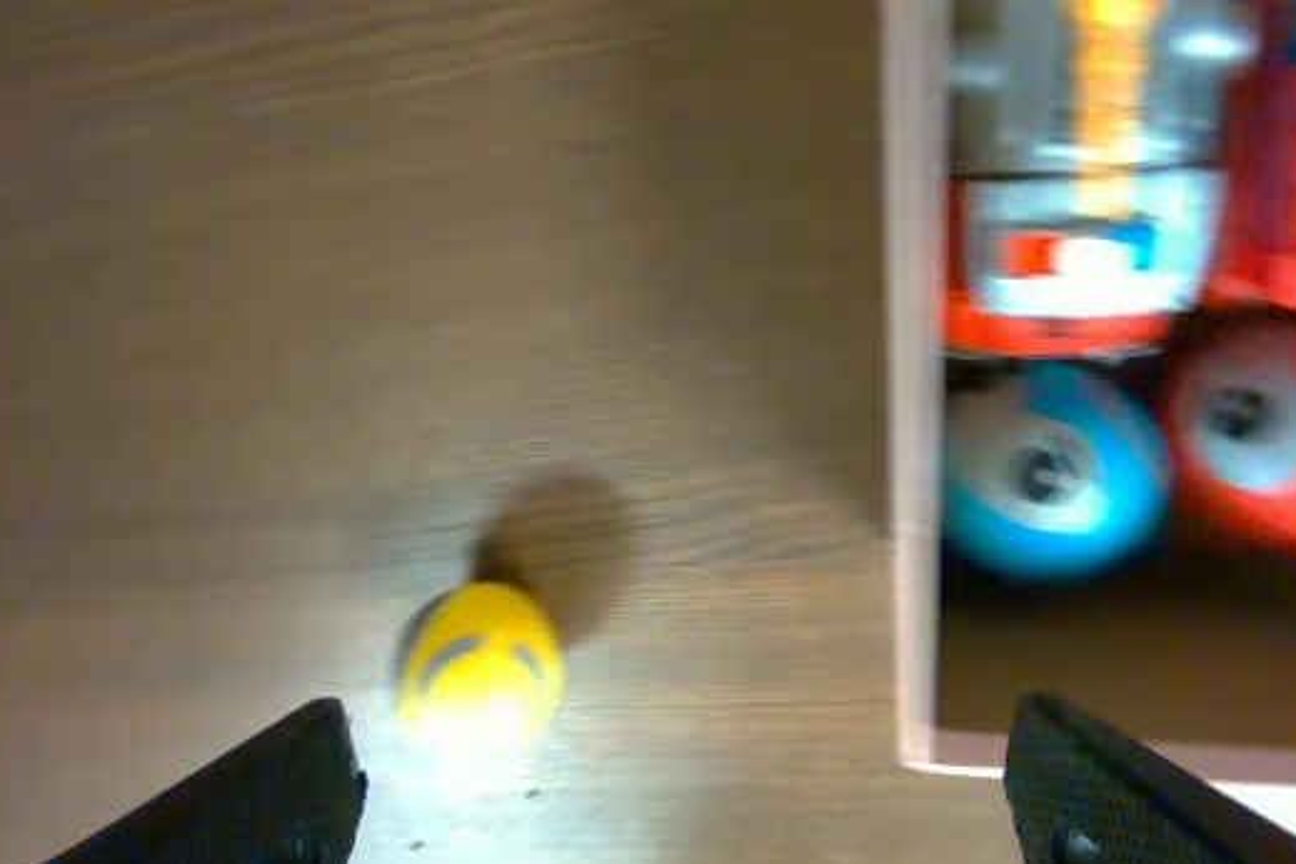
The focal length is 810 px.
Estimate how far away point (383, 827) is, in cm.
37.4
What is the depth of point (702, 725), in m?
0.32
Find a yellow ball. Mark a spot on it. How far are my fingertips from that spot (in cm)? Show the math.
Where the fingertips would meet: at (682, 739), depth ≈ 9.5 cm
Yellow ball: at (480, 672), depth ≈ 26.6 cm
Ahead = object depth − fingertip depth = 26.6 − 9.5 = 17.1 cm
Right of the fingertips ≈ -6.8 cm
Down from the fingertips ≈ 3.9 cm
Straight-line distance = √(ahead² + right² + down²) = √(17.1² + (-6.8)² + 3.9²) = 18.8 cm
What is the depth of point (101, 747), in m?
0.40
